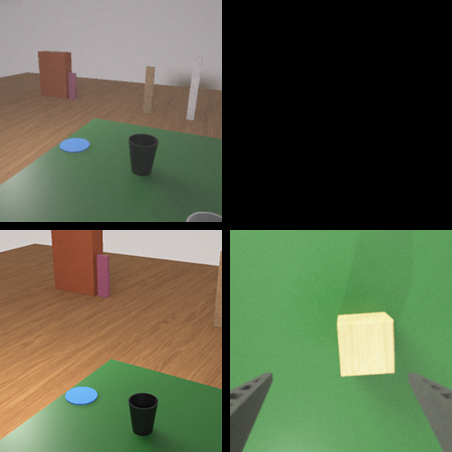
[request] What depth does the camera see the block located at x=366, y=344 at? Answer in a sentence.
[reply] It's about 15 centimeters away.
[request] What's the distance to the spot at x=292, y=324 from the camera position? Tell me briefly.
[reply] 18 centimeters.
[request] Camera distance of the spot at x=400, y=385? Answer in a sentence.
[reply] I'd estimate 19 centimeters.
